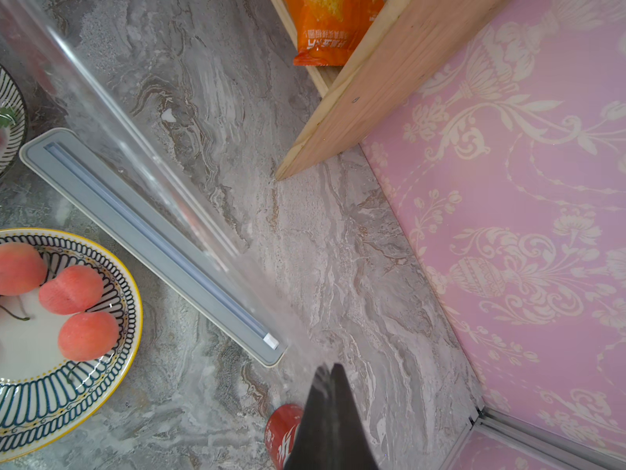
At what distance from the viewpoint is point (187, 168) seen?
0.41 metres

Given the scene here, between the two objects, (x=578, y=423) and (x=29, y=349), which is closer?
(x=29, y=349)

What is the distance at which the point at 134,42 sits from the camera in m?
0.41

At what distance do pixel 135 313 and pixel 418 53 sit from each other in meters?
0.41

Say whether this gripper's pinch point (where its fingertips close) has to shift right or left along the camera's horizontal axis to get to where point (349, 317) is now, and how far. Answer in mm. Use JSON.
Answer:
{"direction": "right", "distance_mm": 61}

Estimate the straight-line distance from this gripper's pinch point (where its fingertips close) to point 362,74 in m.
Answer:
0.24

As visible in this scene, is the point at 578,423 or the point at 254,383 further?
the point at 578,423

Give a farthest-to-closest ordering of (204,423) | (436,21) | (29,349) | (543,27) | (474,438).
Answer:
(474,438), (204,423), (29,349), (543,27), (436,21)

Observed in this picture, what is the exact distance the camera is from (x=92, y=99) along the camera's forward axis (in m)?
0.37

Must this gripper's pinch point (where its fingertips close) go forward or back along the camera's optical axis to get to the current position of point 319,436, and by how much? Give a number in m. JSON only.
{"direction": "back", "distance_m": 0.030}

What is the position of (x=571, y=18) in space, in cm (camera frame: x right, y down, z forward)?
(26.9, -20.9, 25.5)

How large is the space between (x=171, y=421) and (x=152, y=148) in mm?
342

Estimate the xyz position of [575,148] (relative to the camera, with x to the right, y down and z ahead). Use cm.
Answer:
(31.1, -9.5, 29.3)

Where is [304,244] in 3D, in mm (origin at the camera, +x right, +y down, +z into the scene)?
(-13, 15, 461)

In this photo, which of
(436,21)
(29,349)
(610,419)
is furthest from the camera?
(610,419)

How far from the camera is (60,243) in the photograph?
0.31 meters

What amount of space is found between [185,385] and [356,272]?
0.31 m

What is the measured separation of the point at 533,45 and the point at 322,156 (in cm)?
30.7

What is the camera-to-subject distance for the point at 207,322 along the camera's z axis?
380 millimetres

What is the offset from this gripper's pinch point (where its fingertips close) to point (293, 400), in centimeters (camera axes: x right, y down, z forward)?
(-3.4, 18.6, 31.1)

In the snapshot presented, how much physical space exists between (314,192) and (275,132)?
0.12m

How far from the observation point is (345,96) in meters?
0.27

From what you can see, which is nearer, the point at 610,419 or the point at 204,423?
the point at 204,423

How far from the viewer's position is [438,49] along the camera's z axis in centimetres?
29.2

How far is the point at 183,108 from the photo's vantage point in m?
0.42

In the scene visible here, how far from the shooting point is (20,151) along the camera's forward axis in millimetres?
302

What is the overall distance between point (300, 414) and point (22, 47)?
570mm
